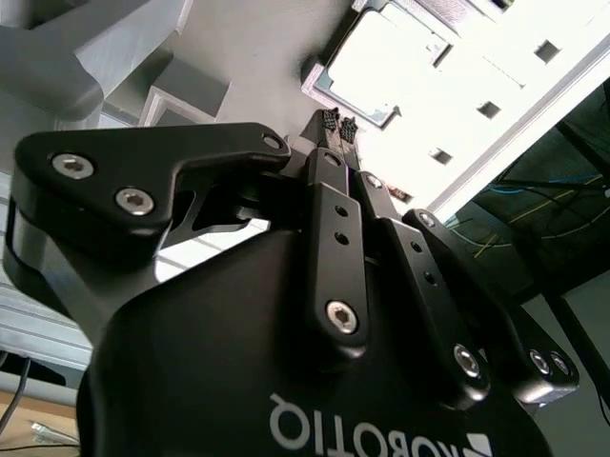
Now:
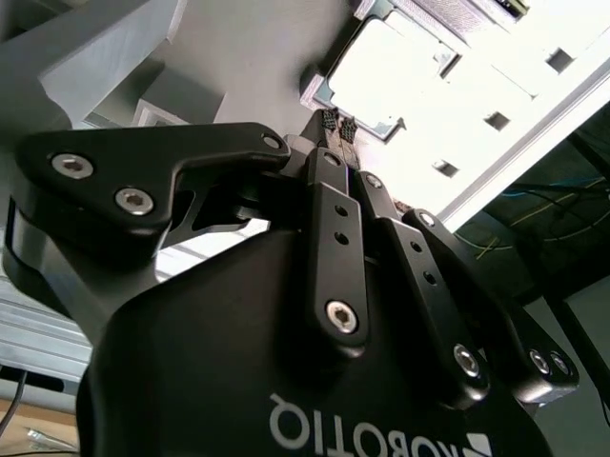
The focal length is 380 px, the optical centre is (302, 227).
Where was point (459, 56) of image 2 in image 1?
[451, 46]
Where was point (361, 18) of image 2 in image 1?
[359, 10]
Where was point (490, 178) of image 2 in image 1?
[482, 165]
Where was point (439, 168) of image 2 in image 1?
[434, 156]
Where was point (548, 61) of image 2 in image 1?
[536, 52]
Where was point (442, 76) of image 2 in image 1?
[435, 66]
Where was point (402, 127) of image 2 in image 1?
[398, 114]
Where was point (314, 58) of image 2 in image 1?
[314, 49]
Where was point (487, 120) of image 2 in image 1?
[479, 109]
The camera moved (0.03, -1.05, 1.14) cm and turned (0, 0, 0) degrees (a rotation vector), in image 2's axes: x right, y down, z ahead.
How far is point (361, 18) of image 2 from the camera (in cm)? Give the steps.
Same point in image 1: (359, 10)
Lens distortion: small
Without the rotation = (359, 10) rotated by (0, 0, 0) degrees = (359, 10)
Disparity in y = 10 - 18 = -8 px, too small to triangulate
Depth by eye ~ 17.0 cm
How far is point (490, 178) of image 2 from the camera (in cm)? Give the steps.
Same point in image 1: (482, 165)
Lens distortion: small
Without the rotation = (482, 165) rotated by (0, 0, 0) degrees = (482, 165)
Disparity in y = 165 - 178 = -13 px
Pixels from centre = 165 - 227 = -62 px
Depth = (focal length * move down - pixels from centre * move ahead) / disparity = (380 * (-1.05) - (-62) * 1.14) / (-13) = (-399 - (-70.68)) / (-13) = -328.32 / (-13) = 25.3 cm
